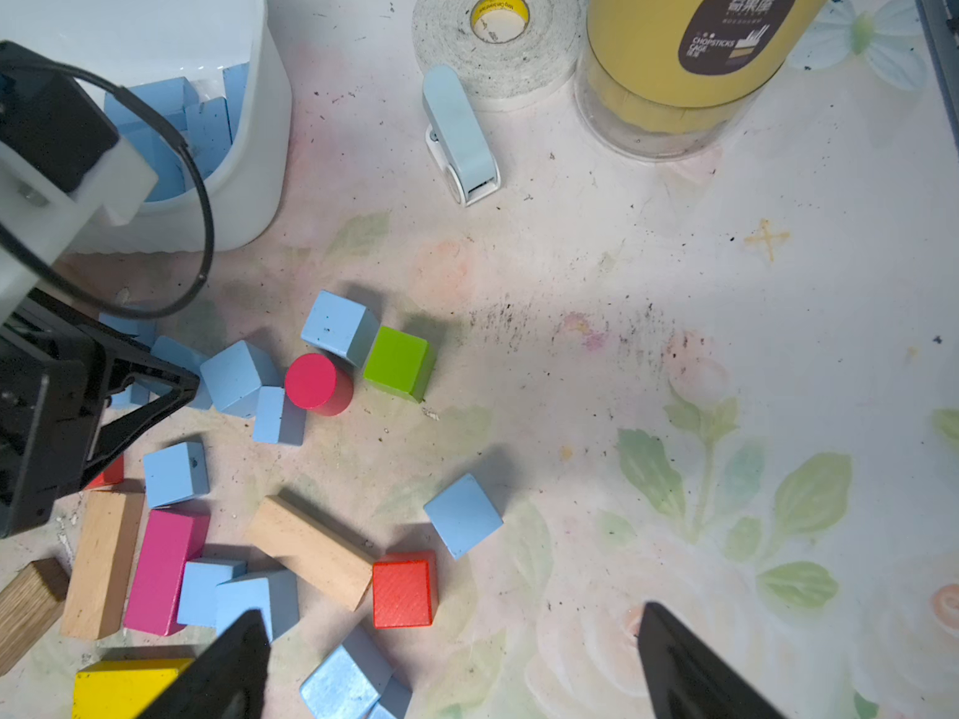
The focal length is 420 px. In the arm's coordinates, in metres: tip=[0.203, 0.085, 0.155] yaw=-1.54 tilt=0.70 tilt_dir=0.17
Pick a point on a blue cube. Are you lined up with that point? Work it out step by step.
Blue cube: pixel (464, 516)
Spot straight below the gripper: (473, 550)
Error right in the image ≈ -0.005 m
Error up in the image ≈ 0.015 m
Image right, in the arm's axes = (cos(yaw), sin(yaw)) = (cos(-1.54), sin(-1.54)) = (0.031, -1.000)
Image up, in the arm's axes = (-sin(yaw), cos(yaw)) = (1.000, 0.031)
Move = error right * image right + error up * image up = -0.005 * (0.031, -1.000) + 0.015 * (1.000, 0.031) = (0.015, 0.005) m
New position = tip + move = (0.203, 0.085) + (0.015, 0.005) = (0.218, 0.090) m
Length of the move = sqrt(0.015^2 + 0.005^2) = 0.016 m
Lined up (within 0.02 m)? 0.016 < 0.02, so yes
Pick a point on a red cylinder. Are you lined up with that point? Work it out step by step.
Red cylinder: pixel (320, 388)
Spot straight below the gripper: (473, 550)
Error right in the image ≈ -0.085 m
Error up in the image ≈ 0.078 m
Image right, in the arm's axes = (cos(yaw), sin(yaw)) = (cos(-1.54), sin(-1.54)) = (0.031, -1.000)
Image up, in the arm's axes = (-sin(yaw), cos(yaw)) = (1.000, 0.031)
Move = error right * image right + error up * image up = -0.085 * (0.031, -1.000) + 0.078 * (1.000, 0.031) = (0.075, 0.087) m
New position = tip + move = (0.203, 0.085) + (0.075, 0.087) = (0.278, 0.172) m
Length of the move = sqrt(0.075^2 + 0.087^2) = 0.115 m
Lined up (within 0.02 m)? 0.115 >= 0.02, so no
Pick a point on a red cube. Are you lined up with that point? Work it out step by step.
Red cube: pixel (402, 573)
Spot straight below the gripper: (473, 550)
Error right in the image ≈ -0.035 m
Error up in the image ≈ -0.011 m
Image right, in the arm's axes = (cos(yaw), sin(yaw)) = (cos(-1.54), sin(-1.54)) = (0.031, -1.000)
Image up, in the arm's axes = (-sin(yaw), cos(yaw)) = (1.000, 0.031)
Move = error right * image right + error up * image up = -0.035 * (0.031, -1.000) + (-0.011) * (1.000, 0.031) = (-0.012, 0.035) m
New position = tip + move = (0.203, 0.085) + (-0.012, 0.035) = (0.191, 0.120) m
Length of the move = sqrt((-0.012)^2 + 0.035^2) = 0.037 m
Lined up (within 0.02 m)? 0.037 >= 0.02, so no
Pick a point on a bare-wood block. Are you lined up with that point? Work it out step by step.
Bare-wood block: pixel (23, 612)
Spot straight below the gripper: (473, 550)
Error right in the image ≈ -0.260 m
Error up in the image ≈ -0.039 m
Image right, in the arm's axes = (cos(yaw), sin(yaw)) = (cos(-1.54), sin(-1.54)) = (0.031, -1.000)
Image up, in the arm's axes = (-sin(yaw), cos(yaw)) = (1.000, 0.031)
Move = error right * image right + error up * image up = -0.260 * (0.031, -1.000) + (-0.039) * (1.000, 0.031) = (-0.047, 0.259) m
New position = tip + move = (0.203, 0.085) + (-0.047, 0.259) = (0.156, 0.344) m
Length of the move = sqrt((-0.047)^2 + 0.259^2) = 0.263 m
Lined up (within 0.02 m)? 0.263 >= 0.02, so no
